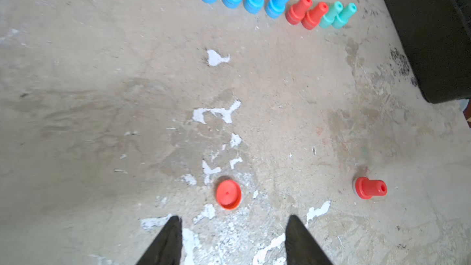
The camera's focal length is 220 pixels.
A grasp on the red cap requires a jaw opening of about 0.03 meters.
